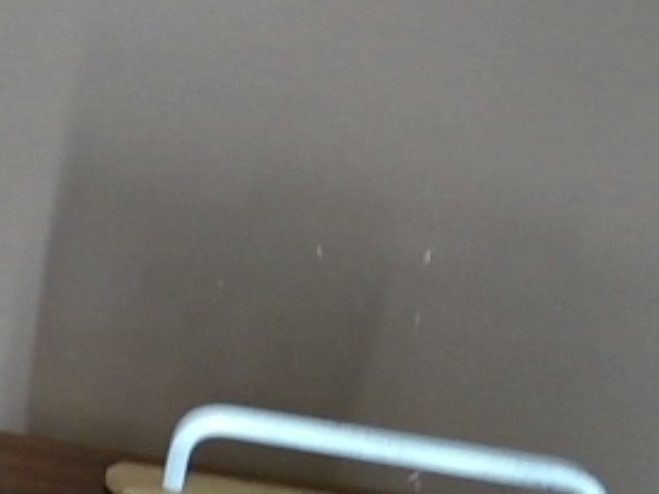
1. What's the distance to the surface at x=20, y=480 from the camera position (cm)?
32.2
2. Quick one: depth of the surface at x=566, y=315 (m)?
0.504
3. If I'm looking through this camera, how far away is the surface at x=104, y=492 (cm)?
32.8
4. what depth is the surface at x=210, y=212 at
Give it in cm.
46.6
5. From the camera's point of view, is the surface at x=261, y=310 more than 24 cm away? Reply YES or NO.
YES
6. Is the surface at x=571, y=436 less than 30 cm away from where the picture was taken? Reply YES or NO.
NO
